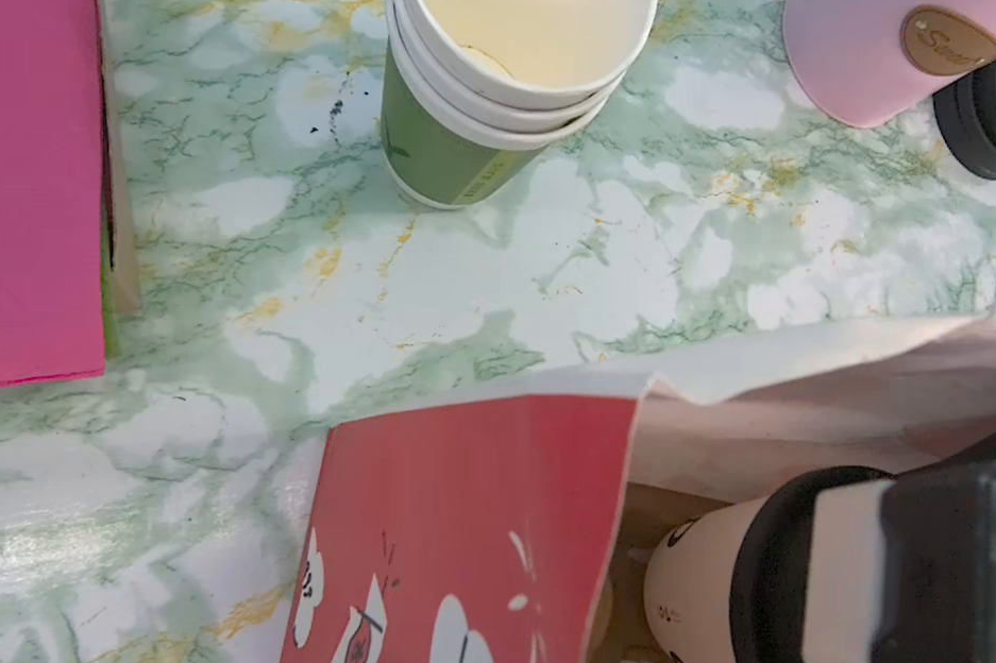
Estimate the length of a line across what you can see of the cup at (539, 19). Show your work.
Real size ≈ 8.8 cm
Edges: (388, 12), (650, 25)
Apparent size = √((650 - 388)² + (25 - 12)²) = 262 px
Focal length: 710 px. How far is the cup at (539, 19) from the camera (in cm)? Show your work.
Distance = focal length × real size / apparent size = 710 × 8.8 / 262 = 23.8 cm
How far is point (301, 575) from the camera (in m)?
0.29
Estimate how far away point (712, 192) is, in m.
0.42
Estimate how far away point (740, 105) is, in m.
0.44
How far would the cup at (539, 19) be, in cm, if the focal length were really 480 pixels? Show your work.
Distance = focal length × real size / apparent size = 480 × 8.8 / 262 = 16.1 cm
